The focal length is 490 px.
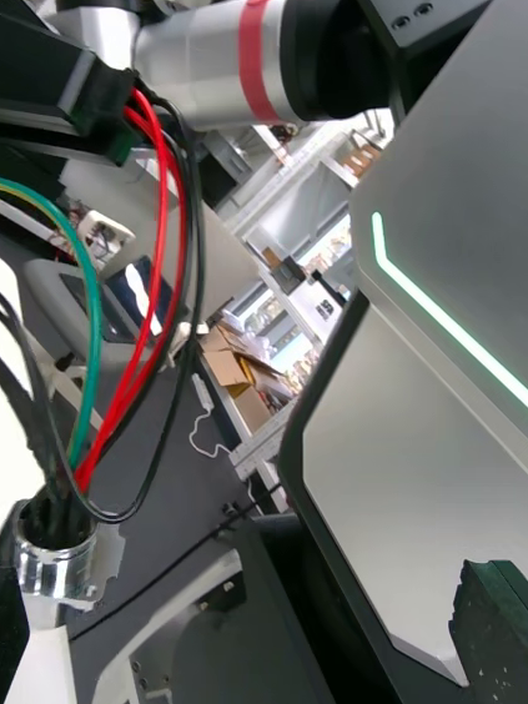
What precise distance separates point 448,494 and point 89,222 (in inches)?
71.98

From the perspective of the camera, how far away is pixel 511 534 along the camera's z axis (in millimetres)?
156

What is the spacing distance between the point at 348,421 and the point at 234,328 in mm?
3367

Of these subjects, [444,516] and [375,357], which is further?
[375,357]

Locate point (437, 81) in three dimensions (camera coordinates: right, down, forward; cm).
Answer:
(6.8, -10.6, 19.4)

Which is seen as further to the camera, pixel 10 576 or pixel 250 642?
pixel 250 642

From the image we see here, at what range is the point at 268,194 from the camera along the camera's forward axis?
2.772m

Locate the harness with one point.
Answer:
(161, 211)

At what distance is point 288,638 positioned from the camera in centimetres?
25.6

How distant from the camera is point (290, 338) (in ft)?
11.372

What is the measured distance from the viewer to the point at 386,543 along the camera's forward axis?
0.632ft

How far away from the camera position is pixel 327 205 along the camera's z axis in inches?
114.08

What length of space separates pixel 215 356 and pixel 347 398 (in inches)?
124.21

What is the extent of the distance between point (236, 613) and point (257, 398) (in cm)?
292.7

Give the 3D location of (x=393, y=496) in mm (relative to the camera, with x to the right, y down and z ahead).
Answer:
(51, 57, 193)

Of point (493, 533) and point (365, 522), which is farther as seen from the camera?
point (365, 522)

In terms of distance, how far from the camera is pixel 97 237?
1.902 metres

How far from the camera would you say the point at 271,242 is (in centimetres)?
294.4
